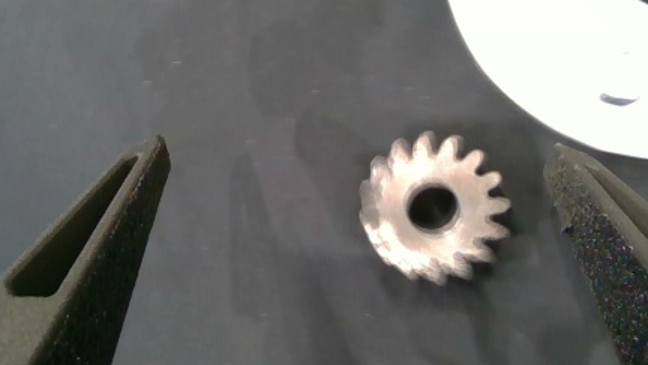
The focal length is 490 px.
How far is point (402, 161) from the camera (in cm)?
16.1
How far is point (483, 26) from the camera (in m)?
0.158
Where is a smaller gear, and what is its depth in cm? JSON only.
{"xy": [434, 208], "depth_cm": 16.3}
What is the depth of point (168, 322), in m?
0.188
